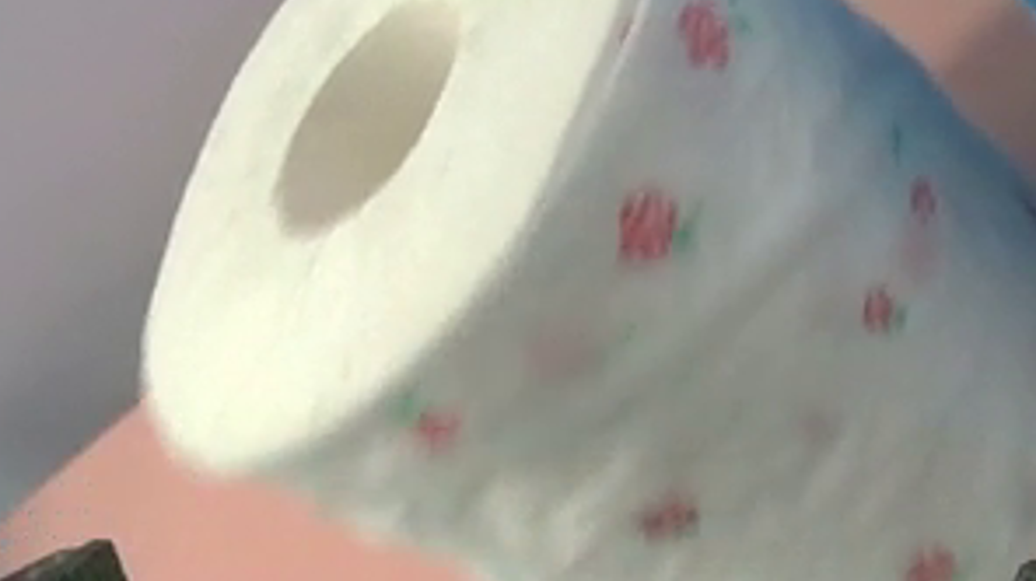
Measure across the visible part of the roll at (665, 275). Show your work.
Physical size ≈ 9.9 cm
Edges: (400, 541), (895, 46)
Apparent size = √((895 - 400)² + (541 - 46)²) = 700 px
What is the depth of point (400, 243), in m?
0.195
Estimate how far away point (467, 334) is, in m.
0.182
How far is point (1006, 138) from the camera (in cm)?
28.7
